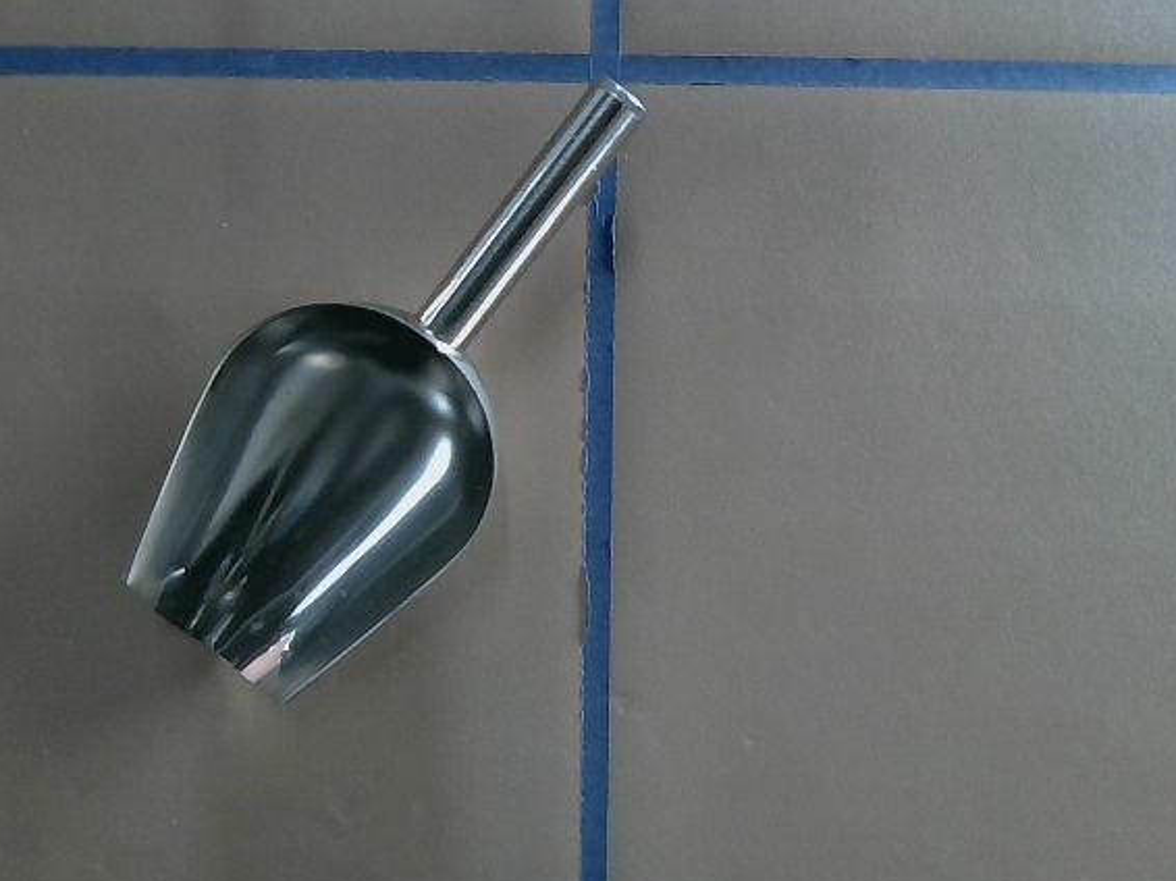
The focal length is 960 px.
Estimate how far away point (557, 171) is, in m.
0.286
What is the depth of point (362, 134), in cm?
34.0
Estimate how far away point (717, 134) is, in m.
0.341
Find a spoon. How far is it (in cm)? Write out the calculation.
Pixel: (333, 472)
Opposite edges: (203, 641), (616, 86)
Span in the image = √((616 - 203)² + (641 - 86)²) = 692 px
Real span ≈ 22.9 cm
Depth = focal length × real span / span in the image = 960 × 22.9 / 692 = 31.8 cm
